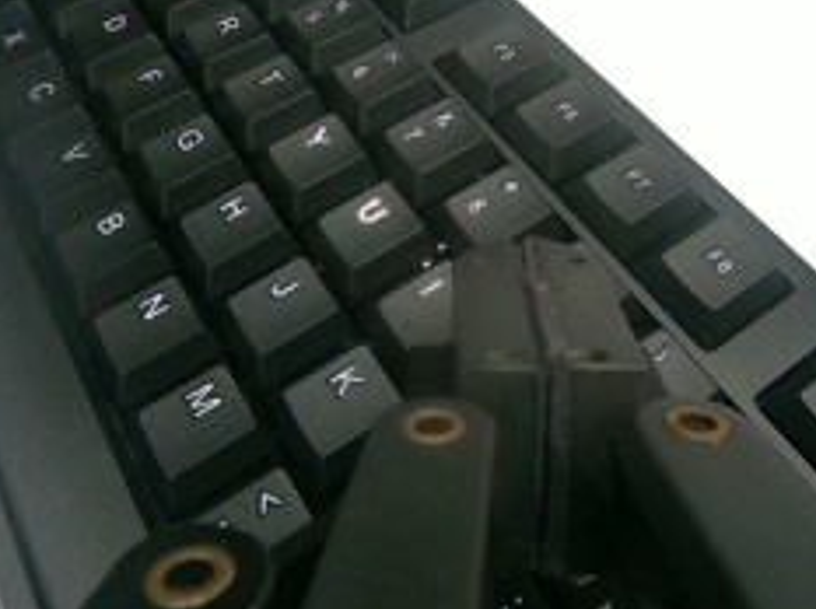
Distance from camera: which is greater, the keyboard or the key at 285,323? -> keyboard
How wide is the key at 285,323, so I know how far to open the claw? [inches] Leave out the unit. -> 0.6
